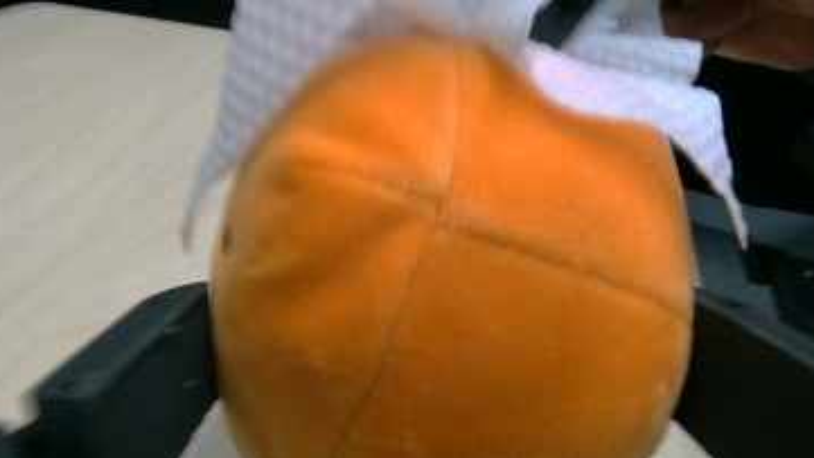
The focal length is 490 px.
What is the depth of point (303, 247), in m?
0.064
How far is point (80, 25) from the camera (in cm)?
43.9
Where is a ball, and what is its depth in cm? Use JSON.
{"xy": [454, 294], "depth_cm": 6.1}
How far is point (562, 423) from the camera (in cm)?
6.5
